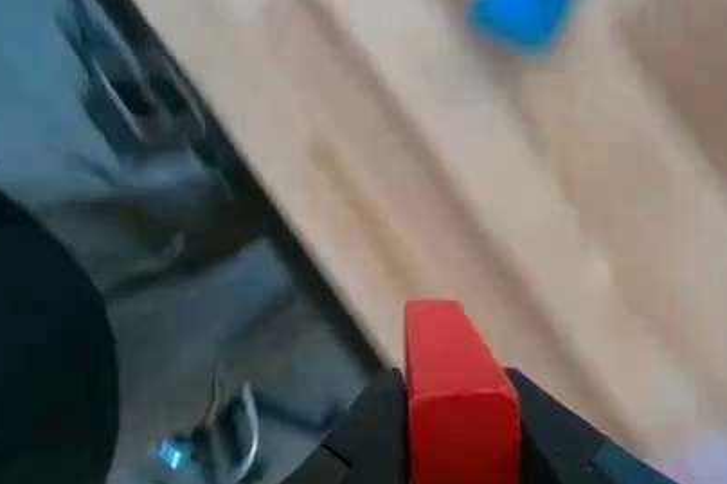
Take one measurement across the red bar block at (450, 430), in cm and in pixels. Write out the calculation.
Real size ≈ 1.5 cm
Opposite edges: (407, 432), (520, 428)
Size in the image = √((520 - 407)² + (432 - 428)²) = 113 px
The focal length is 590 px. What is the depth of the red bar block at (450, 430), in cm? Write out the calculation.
Distance = focal length × real size / size in the image = 590 × 1.5 / 113 = 7.8 cm
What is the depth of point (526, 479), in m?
0.075
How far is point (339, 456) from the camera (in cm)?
7.2
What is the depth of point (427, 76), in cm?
26.5
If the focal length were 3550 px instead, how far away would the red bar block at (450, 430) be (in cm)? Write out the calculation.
Distance = focal length × real size / size in the image = 3550 × 1.5 / 113 = 47.1 cm
